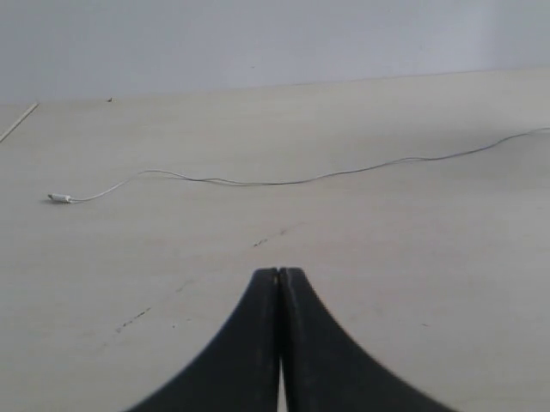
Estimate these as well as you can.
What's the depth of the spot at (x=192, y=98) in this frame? 64.8 cm
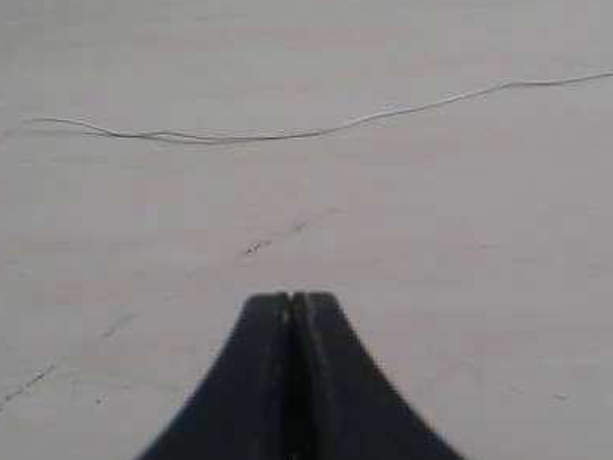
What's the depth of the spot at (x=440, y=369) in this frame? 32.5 cm
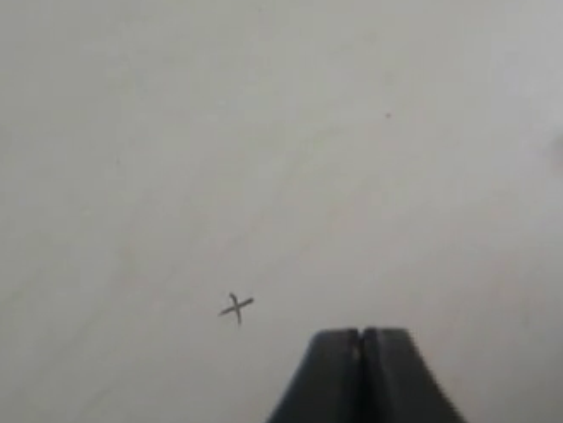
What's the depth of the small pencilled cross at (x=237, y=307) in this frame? 24.1 cm
